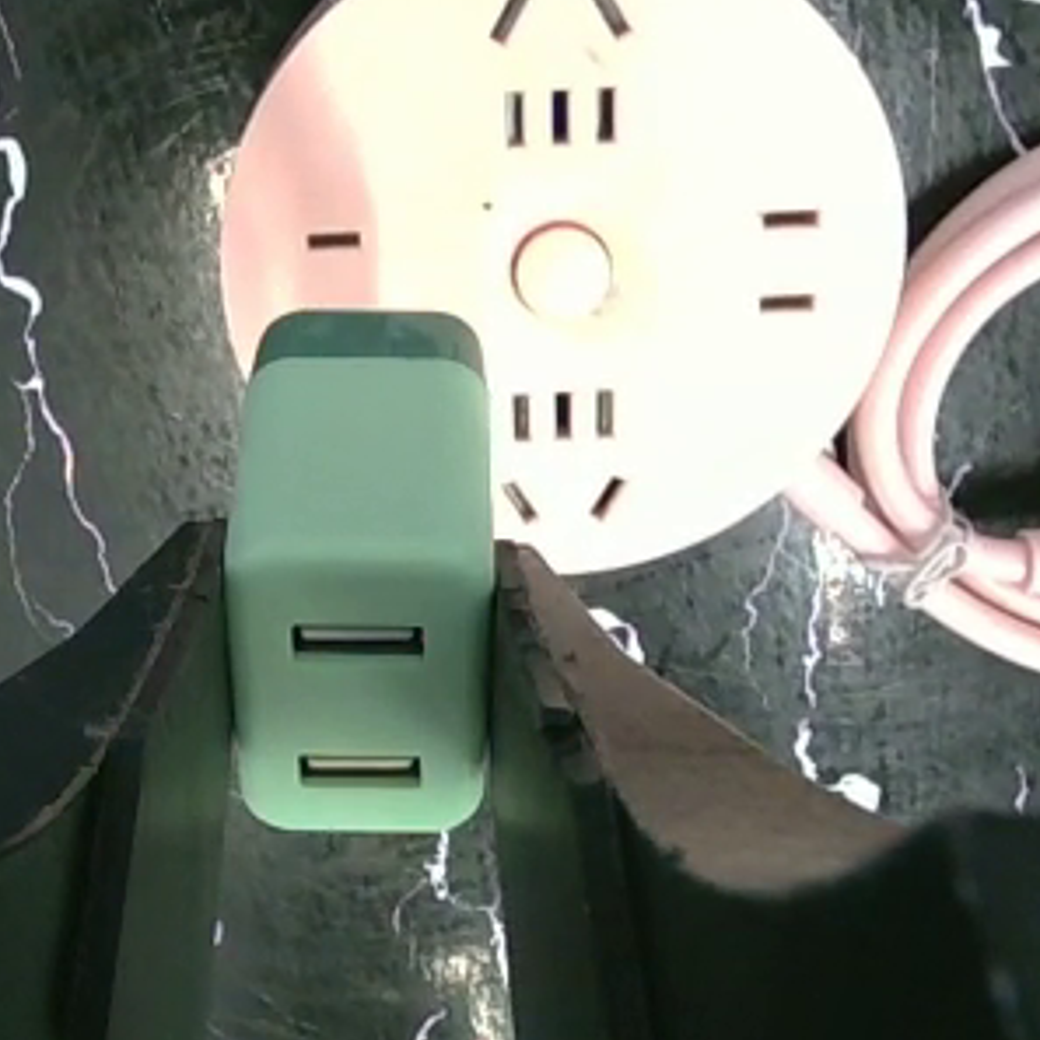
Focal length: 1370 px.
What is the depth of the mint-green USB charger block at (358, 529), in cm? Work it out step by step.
Physical span ≈ 5.4 cm
Opposite edges: (358, 320), (358, 831)
Apparent span = 831 - 320 = 511 px
Distance = focal length * physical span / apparent span = 1370 * 5.4 / 511 = 14.5 cm
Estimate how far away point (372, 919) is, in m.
0.28
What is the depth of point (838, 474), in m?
0.23
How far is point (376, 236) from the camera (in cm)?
19.7
